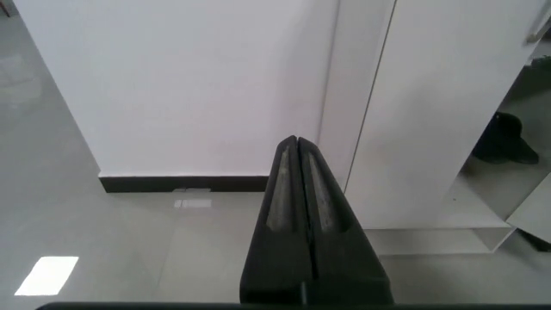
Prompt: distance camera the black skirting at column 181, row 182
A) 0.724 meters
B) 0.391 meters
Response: A

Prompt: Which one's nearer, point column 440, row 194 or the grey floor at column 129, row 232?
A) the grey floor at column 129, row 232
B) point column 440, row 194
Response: B

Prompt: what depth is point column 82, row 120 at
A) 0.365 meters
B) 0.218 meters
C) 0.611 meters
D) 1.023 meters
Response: C

